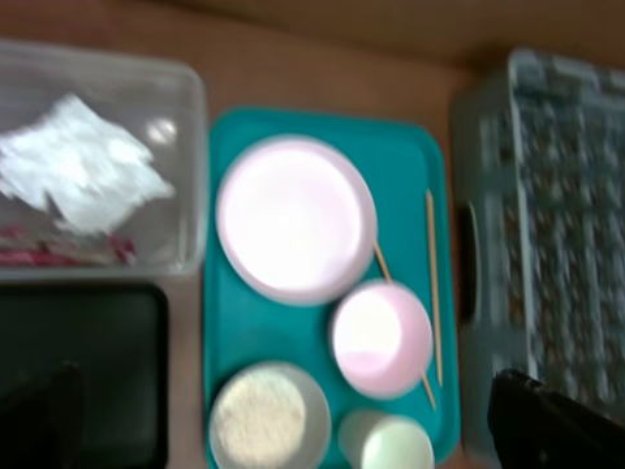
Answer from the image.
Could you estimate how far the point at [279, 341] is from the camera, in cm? That's 46.7 cm.
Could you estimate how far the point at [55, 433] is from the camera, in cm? That's 7.9 cm.
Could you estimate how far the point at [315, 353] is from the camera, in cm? That's 48.1 cm.
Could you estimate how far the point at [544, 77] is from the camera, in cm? That's 54.6 cm.
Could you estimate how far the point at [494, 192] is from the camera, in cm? That's 52.2 cm.
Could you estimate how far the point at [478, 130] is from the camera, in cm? That's 54.9 cm.
